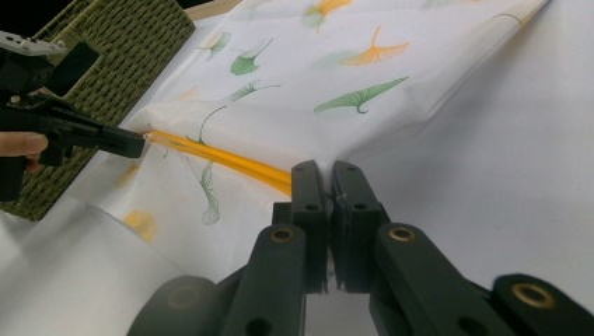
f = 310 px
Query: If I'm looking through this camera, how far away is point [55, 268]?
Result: 12.7 inches.
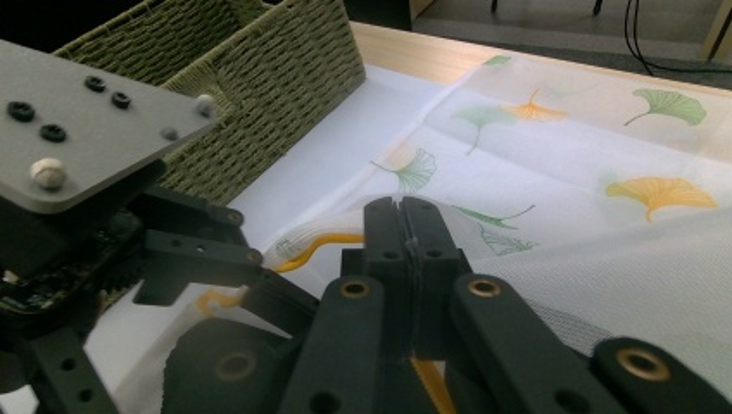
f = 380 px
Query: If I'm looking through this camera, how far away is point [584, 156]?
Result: 11.3 inches.
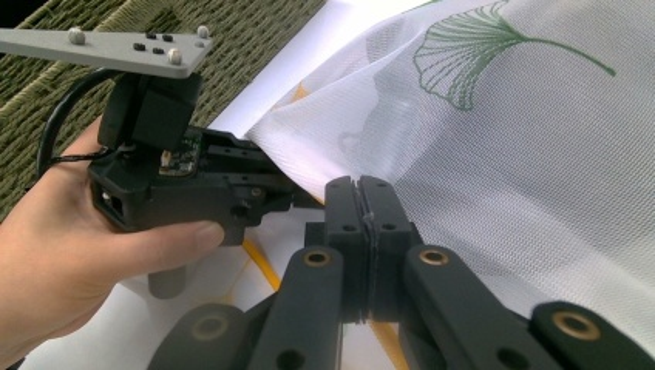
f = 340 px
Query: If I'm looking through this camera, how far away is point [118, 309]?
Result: 10.4 inches.
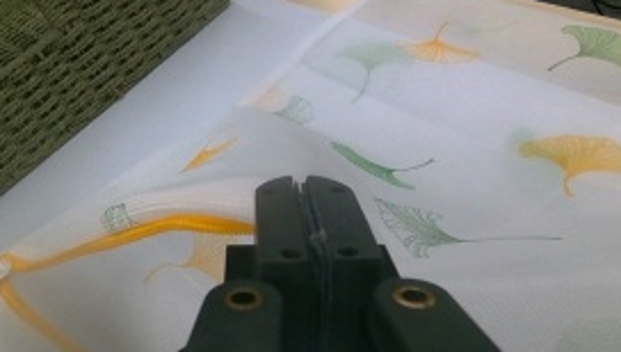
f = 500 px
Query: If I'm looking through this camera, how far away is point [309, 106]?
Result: 13.6 inches.
